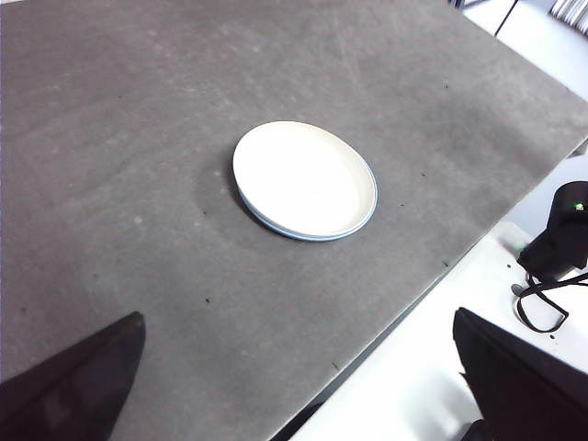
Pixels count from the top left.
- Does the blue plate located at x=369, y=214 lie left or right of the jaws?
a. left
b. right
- b.
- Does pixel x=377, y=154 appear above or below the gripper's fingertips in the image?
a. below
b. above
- b.
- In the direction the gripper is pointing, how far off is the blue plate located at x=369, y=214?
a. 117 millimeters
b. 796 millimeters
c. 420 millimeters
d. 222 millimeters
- c.
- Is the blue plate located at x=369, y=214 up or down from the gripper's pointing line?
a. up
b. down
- b.
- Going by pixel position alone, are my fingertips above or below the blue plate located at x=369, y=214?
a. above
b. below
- b.
